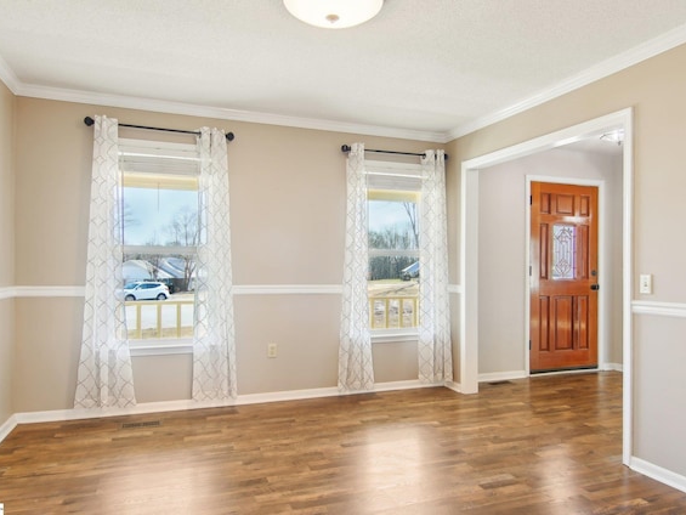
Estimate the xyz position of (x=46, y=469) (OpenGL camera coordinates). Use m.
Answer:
(-1.71, -1.22, -2.90)

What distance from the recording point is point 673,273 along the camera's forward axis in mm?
2689

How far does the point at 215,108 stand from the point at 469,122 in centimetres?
224

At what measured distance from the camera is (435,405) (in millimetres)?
4213

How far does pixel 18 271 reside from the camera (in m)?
3.73

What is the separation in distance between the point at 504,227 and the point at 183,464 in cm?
376

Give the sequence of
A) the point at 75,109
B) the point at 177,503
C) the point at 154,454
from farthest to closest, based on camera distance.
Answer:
the point at 75,109, the point at 154,454, the point at 177,503

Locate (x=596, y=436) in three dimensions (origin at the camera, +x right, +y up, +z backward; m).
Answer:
(1.79, -1.26, -3.43)

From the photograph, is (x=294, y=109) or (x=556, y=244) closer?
(x=294, y=109)

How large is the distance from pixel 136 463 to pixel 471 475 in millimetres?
1977

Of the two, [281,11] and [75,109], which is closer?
[281,11]

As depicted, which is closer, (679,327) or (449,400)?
(679,327)

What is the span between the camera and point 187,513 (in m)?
2.39

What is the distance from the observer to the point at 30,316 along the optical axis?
3.75 m

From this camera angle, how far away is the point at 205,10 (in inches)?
101

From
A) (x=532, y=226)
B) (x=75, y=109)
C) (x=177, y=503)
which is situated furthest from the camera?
(x=532, y=226)

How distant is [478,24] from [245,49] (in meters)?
1.37

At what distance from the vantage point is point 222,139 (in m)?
4.14

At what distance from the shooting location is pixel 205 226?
408cm

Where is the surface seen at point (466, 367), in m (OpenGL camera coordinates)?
(1.17, -1.04, -4.63)

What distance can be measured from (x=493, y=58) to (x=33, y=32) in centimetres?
270

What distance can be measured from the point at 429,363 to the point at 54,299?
324 cm

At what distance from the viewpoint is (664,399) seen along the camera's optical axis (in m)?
2.72
